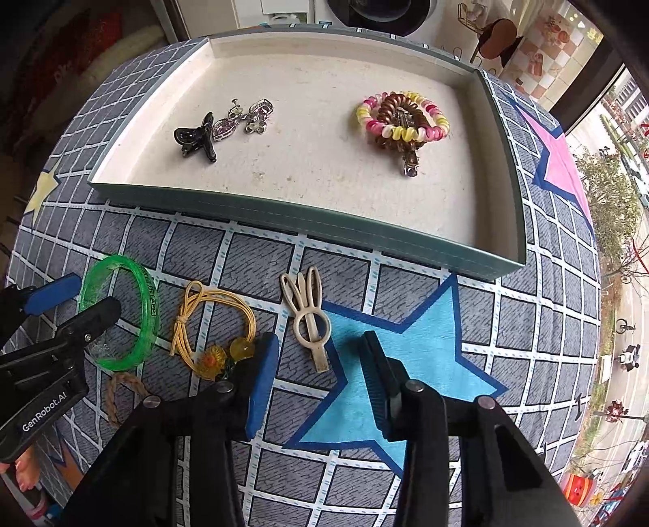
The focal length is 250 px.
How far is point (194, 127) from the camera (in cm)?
15.8
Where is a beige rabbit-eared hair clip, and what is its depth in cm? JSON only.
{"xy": [310, 316], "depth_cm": 12.7}
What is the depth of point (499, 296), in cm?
13.0
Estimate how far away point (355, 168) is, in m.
0.144
